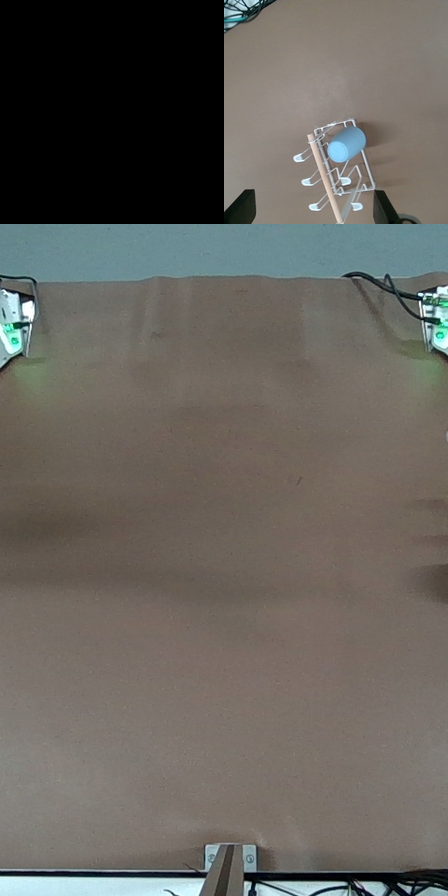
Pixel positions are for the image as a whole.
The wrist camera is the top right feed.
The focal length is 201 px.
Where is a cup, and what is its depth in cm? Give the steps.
Position in the image: (346, 145)
Edge pixels: (337, 134), (355, 155)
Size in the image = sqrt((355 - 337)^2 + (155 - 134)^2) = 28 px
Actual size: about 6.8 cm
Depth = focal length * actual size / size in the image = 201 * 6.8 / 28 = 48.8 cm
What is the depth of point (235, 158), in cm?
79.9
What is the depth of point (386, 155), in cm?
58.4
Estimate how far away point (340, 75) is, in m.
0.577
